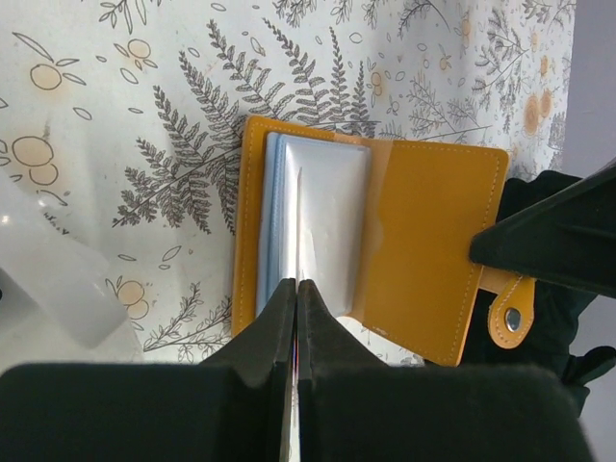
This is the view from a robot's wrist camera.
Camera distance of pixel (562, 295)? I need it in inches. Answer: 14.0
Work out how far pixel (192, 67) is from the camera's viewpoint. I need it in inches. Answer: 6.5
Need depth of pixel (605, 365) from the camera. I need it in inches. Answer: 15.8
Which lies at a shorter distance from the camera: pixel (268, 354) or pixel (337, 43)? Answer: pixel (268, 354)
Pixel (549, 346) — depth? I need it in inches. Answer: 14.1
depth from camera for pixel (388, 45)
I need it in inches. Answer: 9.7
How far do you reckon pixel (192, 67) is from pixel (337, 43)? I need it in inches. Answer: 3.5
